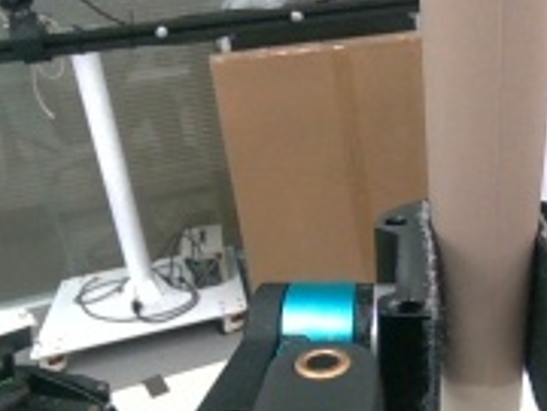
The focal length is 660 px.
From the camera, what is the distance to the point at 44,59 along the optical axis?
1.26m

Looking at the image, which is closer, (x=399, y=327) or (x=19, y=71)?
(x=399, y=327)

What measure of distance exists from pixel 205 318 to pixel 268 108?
73.4 cm

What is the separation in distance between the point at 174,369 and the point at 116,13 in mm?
1400

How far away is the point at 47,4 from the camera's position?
261.8 centimetres

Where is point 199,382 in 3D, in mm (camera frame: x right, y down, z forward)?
(-80, 197, 756)

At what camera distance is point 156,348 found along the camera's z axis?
7.440 ft

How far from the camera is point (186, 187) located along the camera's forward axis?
291.3cm

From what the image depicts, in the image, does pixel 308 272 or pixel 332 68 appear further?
pixel 308 272

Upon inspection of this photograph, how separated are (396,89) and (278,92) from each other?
358 millimetres

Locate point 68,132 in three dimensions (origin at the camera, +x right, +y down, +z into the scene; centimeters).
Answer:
(-76.8, -27.7, 276.8)

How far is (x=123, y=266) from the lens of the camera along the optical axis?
2892 millimetres

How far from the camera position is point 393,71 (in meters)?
1.99

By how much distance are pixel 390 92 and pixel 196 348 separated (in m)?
1.03

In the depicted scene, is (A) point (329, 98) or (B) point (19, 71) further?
(B) point (19, 71)

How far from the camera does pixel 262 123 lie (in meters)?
2.06

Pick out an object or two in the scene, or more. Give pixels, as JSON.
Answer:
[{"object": "handle", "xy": [493, 144]}]

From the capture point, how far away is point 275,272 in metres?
2.19
